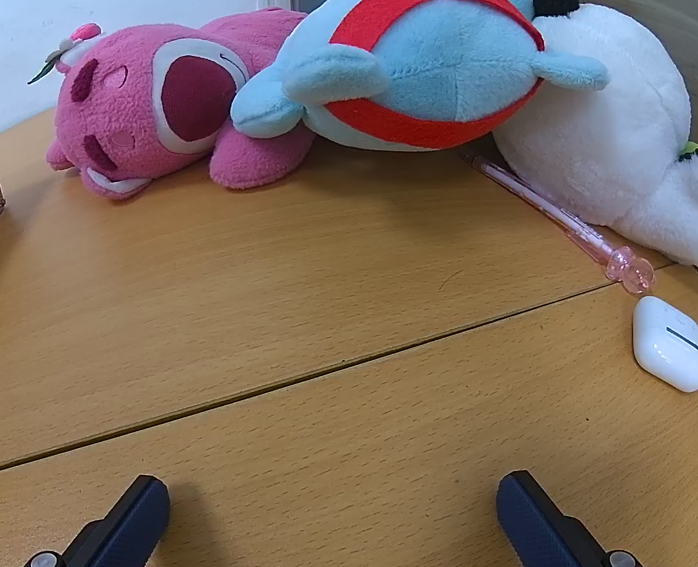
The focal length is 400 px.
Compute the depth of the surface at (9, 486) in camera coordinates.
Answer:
0.089 metres
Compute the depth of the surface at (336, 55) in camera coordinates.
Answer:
0.111 metres
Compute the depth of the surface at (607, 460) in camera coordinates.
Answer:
0.107 metres
